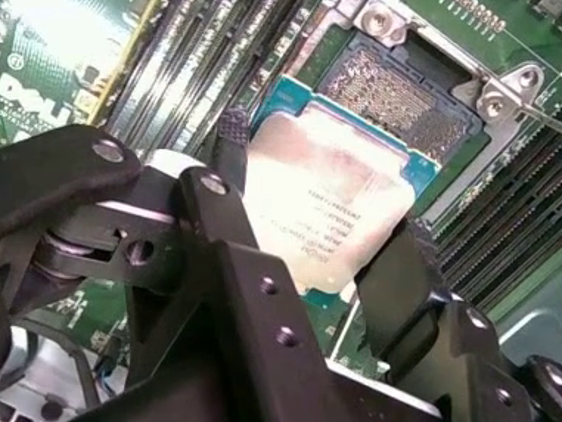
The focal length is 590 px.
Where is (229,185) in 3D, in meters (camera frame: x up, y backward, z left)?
(0.005, -0.114, 0.010)

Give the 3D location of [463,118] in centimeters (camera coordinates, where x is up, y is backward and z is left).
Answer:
(2.9, -19.0, -5.9)

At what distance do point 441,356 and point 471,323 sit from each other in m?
0.013

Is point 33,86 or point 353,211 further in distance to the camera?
point 33,86

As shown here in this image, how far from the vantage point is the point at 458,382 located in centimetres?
9.5

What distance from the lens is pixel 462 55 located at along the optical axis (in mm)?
180

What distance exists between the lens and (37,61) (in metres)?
0.189

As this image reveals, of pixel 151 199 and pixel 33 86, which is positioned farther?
pixel 33 86

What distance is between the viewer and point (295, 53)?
7.27 inches

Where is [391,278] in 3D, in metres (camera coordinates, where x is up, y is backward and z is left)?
(-0.016, -0.142, -0.027)

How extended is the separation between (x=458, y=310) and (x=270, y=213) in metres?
0.050

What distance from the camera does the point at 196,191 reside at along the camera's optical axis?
105mm

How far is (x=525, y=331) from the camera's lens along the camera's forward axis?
0.222 meters

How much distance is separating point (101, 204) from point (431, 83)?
123mm

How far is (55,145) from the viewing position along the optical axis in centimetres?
9.8

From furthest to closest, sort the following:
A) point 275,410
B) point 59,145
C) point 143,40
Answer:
point 143,40, point 59,145, point 275,410

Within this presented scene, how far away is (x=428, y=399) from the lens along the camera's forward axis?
10.0 cm

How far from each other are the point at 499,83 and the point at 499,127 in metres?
0.016

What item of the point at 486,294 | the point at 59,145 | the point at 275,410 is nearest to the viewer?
the point at 275,410

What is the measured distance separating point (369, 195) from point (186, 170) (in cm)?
5.1

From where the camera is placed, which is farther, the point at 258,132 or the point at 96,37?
the point at 96,37

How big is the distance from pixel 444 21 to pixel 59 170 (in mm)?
131

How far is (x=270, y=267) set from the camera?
0.089 meters
